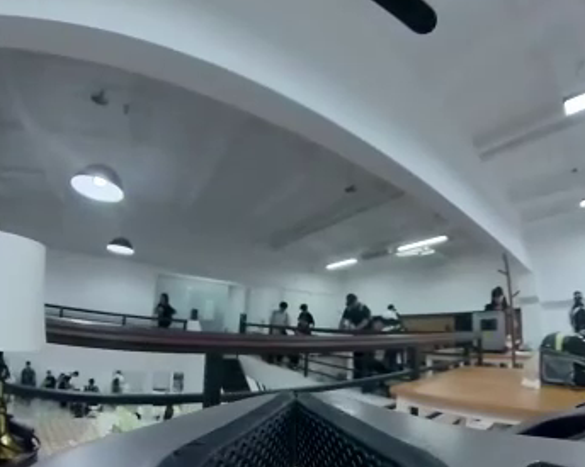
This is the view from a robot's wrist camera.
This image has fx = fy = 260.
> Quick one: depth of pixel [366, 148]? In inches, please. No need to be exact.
Around 65 inches.
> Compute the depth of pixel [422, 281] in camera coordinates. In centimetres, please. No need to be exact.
Around 519 centimetres.
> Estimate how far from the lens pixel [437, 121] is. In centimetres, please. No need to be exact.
Around 272 centimetres.
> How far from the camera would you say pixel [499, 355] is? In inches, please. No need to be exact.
Around 83 inches.
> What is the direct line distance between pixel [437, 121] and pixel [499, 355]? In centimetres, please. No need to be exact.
Around 270 centimetres.
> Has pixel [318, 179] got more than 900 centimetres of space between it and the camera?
No.
